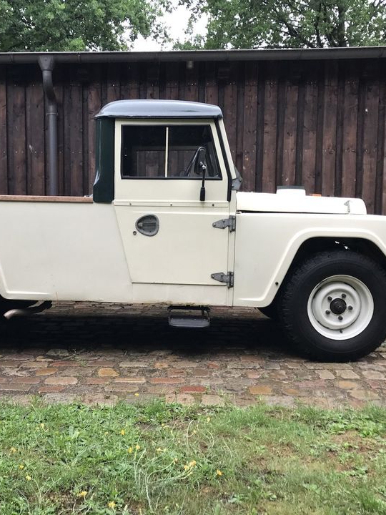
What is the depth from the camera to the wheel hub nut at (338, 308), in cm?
448.0
